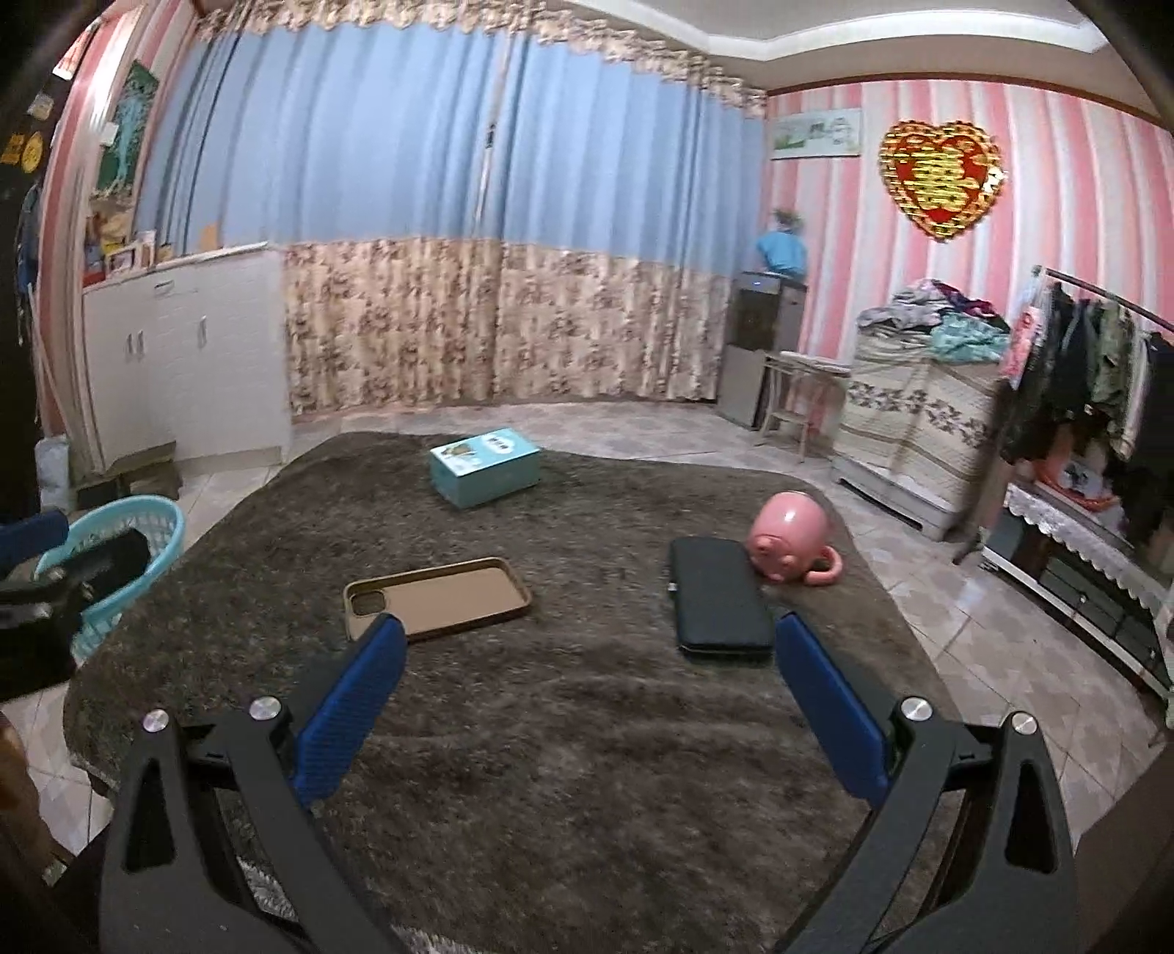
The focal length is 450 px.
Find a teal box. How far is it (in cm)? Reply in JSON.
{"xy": [483, 467], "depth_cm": 48.0}
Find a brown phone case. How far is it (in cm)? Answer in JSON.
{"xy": [439, 597], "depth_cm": 35.3}
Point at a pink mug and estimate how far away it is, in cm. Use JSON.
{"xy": [792, 547], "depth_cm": 39.8}
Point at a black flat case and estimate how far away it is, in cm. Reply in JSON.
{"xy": [720, 595], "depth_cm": 36.8}
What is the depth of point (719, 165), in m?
2.430
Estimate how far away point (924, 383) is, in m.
1.581
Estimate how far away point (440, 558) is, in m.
0.405
